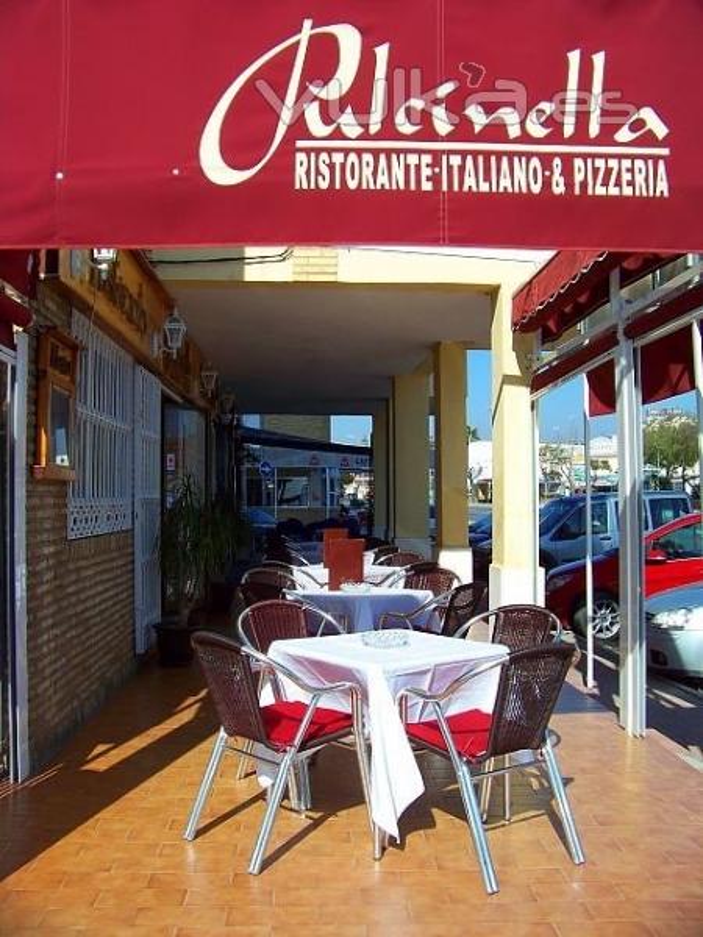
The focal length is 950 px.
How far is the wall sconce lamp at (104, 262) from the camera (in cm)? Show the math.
Edge pixels: (104, 247), (104, 279)
Actual size ≈ 18.7 cm
Apparent size = 279 - 247 = 32 px
Distance = focal length × actual size / apparent size = 950 × 18.7 / 32 = 555.2 cm
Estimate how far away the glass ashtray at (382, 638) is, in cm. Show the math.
Edge pixels: (361, 640), (409, 638)
Actual size ≈ 22.7 cm
Apparent size = √((409 - 361)² + (640 - 638)²) = 48 px
Distance = focal length × actual size / apparent size = 950 × 22.7 / 48 = 449.3 cm
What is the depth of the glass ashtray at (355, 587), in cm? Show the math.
Edge pixels: (339, 587), (371, 587)
Actual size ≈ 23.2 cm
Apparent size = 371 - 339 = 32 px
Distance = focal length × actual size / apparent size = 950 × 23.2 / 32 = 688.8 cm
